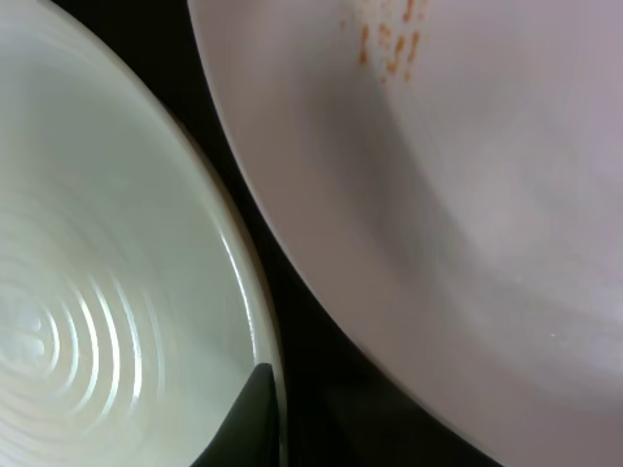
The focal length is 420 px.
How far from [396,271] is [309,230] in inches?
0.79

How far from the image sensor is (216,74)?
3.49 inches

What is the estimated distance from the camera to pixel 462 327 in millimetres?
87

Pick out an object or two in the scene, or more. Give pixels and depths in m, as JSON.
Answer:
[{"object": "speckled plate", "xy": [493, 195], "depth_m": 0.081}]

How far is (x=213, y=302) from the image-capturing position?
0.10 m

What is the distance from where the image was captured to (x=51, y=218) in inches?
4.49

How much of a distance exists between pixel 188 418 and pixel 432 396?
2.57 inches

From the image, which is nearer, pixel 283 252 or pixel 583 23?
pixel 583 23

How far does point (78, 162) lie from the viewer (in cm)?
10.7

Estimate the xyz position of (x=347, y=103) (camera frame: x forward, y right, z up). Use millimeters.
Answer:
(84, 7, 26)

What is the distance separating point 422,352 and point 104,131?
0.300 feet

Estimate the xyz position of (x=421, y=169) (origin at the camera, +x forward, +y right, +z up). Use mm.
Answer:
(83, 21, 12)

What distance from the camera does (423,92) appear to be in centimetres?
7.9

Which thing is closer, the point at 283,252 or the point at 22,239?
the point at 283,252

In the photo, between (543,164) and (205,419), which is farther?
(205,419)

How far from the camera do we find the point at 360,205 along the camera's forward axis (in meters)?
0.09

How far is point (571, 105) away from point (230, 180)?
6.7 cm

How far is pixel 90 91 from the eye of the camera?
0.10 m
